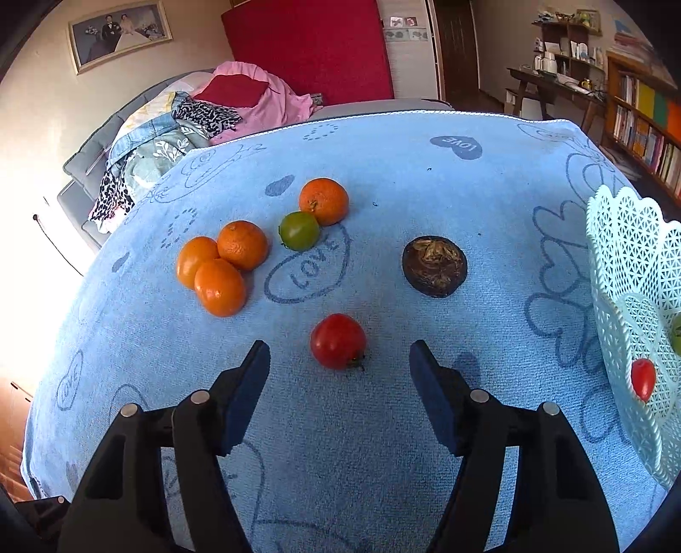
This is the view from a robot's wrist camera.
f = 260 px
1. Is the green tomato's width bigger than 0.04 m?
Nope.
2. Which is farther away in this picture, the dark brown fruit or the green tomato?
green tomato
